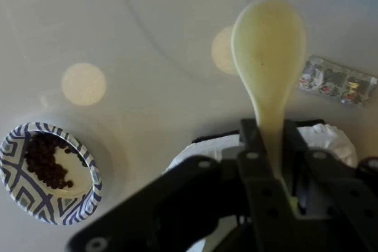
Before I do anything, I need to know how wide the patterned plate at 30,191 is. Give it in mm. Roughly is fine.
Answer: 150
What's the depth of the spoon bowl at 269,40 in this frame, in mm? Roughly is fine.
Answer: 159
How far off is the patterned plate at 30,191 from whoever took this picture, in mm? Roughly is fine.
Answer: 473
